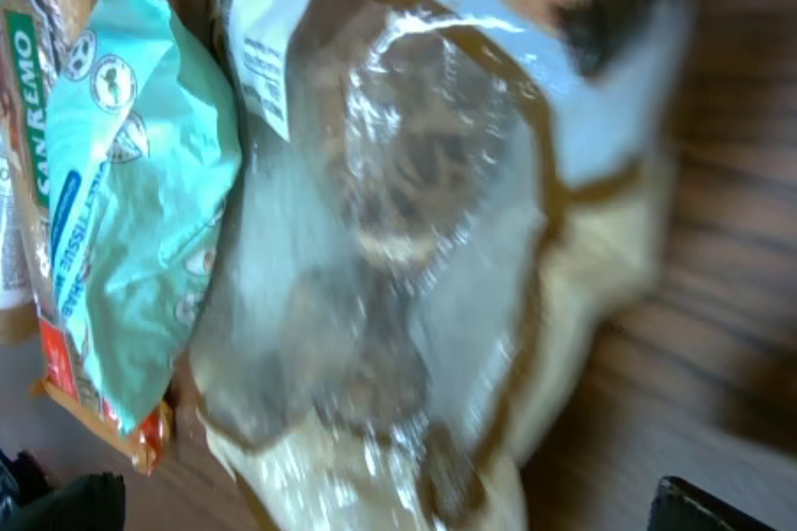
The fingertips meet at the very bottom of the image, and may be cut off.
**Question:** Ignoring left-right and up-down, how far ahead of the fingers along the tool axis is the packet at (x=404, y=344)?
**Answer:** 29 mm.

